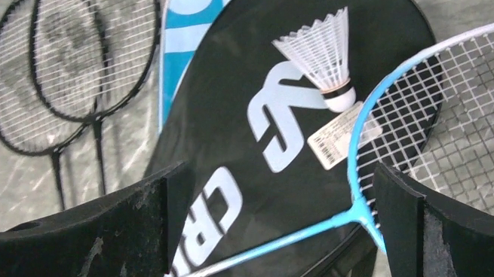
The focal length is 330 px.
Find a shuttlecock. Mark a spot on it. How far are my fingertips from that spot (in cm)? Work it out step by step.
Where the fingertips would meet: at (283, 171), depth: about 14.9 cm
Shuttlecock: at (313, 47), depth: about 24.6 cm
Ahead = object depth - fingertip depth = 24.6 - 14.9 = 9.7 cm
Right of the fingertips: about 1.9 cm
Down from the fingertips: about -8.1 cm
Distance = sqrt(ahead^2 + right^2 + down^2) = sqrt(9.7^2 + 1.9^2 + (-8.1)^2) = 12.8 cm
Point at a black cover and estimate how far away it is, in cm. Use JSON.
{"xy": [293, 193], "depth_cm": 29.5}
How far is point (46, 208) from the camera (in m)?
0.404
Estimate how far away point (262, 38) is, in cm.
30.5
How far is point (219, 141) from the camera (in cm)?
32.0
